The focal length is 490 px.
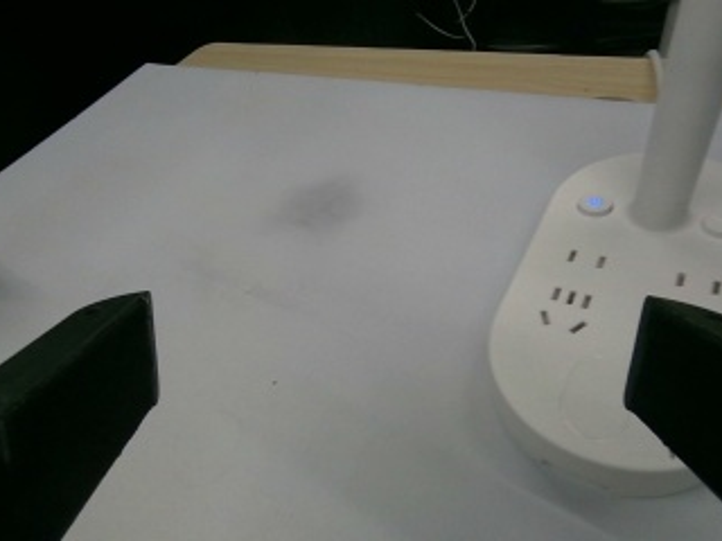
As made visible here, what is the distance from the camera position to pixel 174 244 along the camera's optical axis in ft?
1.19

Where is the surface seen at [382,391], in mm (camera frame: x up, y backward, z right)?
(-60, -244, 10)

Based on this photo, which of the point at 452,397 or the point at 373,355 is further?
the point at 373,355

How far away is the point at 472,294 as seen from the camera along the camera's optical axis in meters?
0.27

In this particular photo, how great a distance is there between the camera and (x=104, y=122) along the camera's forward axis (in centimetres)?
54.6

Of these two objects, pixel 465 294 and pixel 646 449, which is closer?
pixel 646 449

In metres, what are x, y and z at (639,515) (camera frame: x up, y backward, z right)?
(-0.091, -0.185, 0.103)

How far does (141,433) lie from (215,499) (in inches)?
2.48

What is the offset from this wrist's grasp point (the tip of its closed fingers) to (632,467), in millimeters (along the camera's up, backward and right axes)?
(-61, -58, 89)

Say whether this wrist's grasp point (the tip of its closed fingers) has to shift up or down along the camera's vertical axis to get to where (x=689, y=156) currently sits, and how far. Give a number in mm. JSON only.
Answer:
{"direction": "up", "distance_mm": 52}

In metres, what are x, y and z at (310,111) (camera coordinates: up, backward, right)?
(0.144, -0.442, -0.046)

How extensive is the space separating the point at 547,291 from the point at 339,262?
13.0cm

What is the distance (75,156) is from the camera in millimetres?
507

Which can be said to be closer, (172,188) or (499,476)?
(499,476)

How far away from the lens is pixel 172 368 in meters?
0.29

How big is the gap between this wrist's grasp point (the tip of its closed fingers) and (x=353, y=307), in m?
0.17

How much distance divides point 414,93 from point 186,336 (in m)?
0.27

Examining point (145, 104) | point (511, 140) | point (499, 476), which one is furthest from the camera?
point (145, 104)

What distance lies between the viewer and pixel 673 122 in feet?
0.64

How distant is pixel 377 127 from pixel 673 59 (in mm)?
242

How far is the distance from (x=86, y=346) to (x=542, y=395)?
17.0 centimetres

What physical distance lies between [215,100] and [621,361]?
45.7cm

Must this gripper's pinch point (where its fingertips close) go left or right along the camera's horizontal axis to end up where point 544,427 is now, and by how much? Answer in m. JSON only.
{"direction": "right", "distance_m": 0.065}

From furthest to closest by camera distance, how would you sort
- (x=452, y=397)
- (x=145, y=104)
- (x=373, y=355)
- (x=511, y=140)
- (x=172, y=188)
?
1. (x=145, y=104)
2. (x=172, y=188)
3. (x=511, y=140)
4. (x=373, y=355)
5. (x=452, y=397)

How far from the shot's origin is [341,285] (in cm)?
29.6

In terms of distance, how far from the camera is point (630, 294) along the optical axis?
21.3 centimetres

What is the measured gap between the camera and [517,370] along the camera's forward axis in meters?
0.20
